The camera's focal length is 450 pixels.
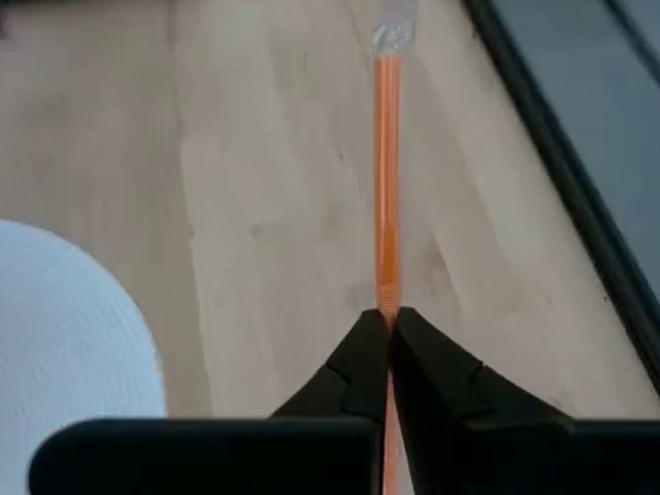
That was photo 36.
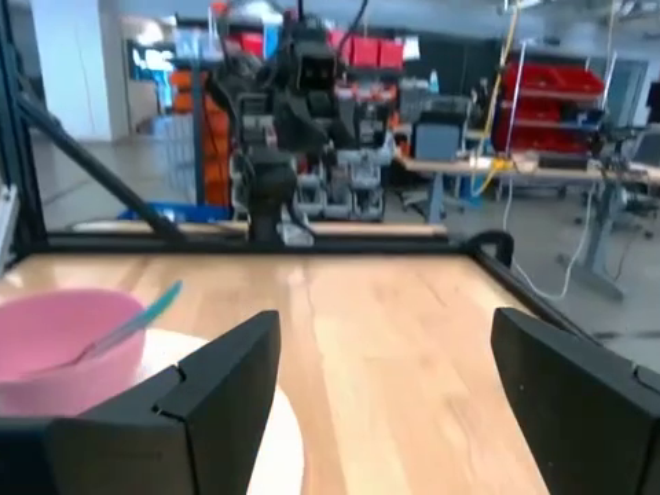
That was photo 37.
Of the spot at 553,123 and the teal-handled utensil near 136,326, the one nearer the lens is the teal-handled utensil near 136,326.
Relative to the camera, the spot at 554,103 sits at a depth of three thousand eight hundred sixty-nine millimetres.
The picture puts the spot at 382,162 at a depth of two thousand two hundred ninety-one millimetres.
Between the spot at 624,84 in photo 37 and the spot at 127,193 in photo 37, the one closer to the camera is the spot at 127,193 in photo 37.
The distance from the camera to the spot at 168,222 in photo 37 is seven hundred twenty-two millimetres.
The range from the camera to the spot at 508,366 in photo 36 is three hundred two millimetres.
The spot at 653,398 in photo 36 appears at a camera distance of two hundred ninety-two millimetres.
